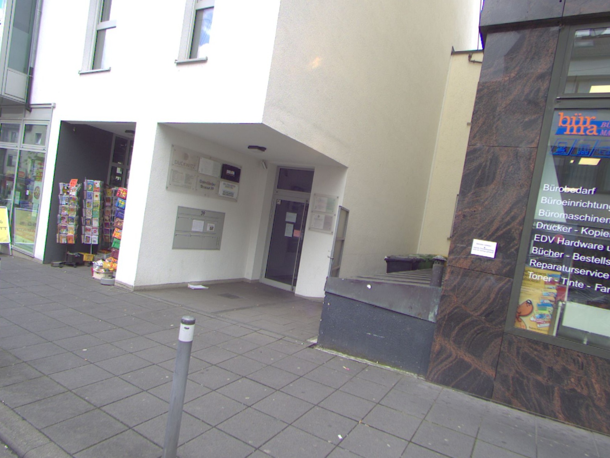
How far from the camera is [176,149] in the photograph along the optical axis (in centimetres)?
702

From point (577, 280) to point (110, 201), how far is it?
30.1 feet

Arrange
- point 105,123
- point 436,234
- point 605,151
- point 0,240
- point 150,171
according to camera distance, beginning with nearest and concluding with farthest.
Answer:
point 605,151, point 150,171, point 105,123, point 0,240, point 436,234

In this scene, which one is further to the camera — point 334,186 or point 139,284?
point 334,186

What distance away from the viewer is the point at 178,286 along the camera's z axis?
24.5ft

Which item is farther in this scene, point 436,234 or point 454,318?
point 436,234

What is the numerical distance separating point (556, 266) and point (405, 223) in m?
8.92

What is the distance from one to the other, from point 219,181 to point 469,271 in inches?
223

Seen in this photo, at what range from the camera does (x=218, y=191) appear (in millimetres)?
8060

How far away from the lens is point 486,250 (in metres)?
3.79

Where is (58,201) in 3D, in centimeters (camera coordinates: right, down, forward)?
(-553, -59, 834)

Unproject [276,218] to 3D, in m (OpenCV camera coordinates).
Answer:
(-0.73, -0.26, 9.61)

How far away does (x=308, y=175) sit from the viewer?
34.3ft

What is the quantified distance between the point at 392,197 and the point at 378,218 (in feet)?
3.24

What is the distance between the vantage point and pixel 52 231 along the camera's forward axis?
27.3 feet

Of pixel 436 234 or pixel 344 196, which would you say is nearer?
pixel 344 196

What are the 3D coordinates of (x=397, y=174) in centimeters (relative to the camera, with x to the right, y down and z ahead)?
(263, -149, 1085)

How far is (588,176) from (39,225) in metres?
12.6

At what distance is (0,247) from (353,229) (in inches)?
348

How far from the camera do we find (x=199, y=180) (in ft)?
25.0

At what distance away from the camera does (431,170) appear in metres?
14.2

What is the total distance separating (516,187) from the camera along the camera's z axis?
364 centimetres

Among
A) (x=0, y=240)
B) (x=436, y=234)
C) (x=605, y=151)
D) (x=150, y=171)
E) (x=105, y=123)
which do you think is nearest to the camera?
(x=605, y=151)
